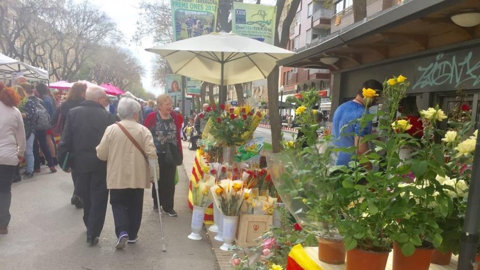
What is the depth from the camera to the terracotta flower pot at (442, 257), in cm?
167.9
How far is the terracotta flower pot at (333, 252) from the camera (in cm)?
171.3
